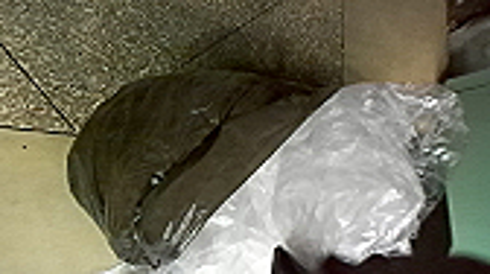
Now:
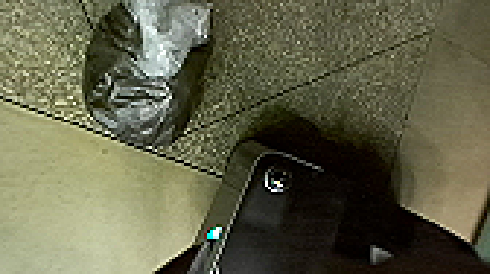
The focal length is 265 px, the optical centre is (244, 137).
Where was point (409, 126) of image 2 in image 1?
[347, 54]
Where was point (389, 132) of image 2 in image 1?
[330, 63]
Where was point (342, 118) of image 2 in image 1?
[281, 58]
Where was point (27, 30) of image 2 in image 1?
out of view
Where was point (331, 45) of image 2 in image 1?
out of view
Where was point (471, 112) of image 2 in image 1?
[399, 29]
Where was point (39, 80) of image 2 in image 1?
out of view
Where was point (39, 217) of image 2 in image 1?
out of view
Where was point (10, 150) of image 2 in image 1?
out of view
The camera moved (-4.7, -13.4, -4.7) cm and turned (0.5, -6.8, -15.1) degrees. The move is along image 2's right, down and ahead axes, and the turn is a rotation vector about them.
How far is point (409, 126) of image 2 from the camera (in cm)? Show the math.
In image 1: (347, 54)
Lens distortion: small
With the camera's turn undone = (347, 54) rotated by (-0.5, 6.8, 15.1) degrees = (404, 87)
Shift in y = 87 - 126 = -39 px
Pixels from centre = 87 - 137 = -50 px
Depth = (focal length * move down - pixels from centre * move ahead) / shift = (265 * (-13.4) - (-50) * (-4.7)) / (-39) = (-3551 - 235) / (-39) = -3786 / (-39) = 97.1 cm
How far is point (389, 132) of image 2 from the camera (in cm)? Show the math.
In image 1: (330, 63)
Lens distortion: small
With the camera's turn undone = (330, 63) rotated by (-0.5, 6.8, 15.1) degrees = (383, 92)
Shift in y = 92 - 132 = -40 px
Pixels from centre = 92 - 137 = -45 px
Depth = (focal length * move down - pixels from centre * move ahead) / shift = (265 * (-13.4) - (-45) * (-4.7)) / (-40) = (-3551 - 211.5) / (-40) = -3762.5 / (-40) = 94.1 cm
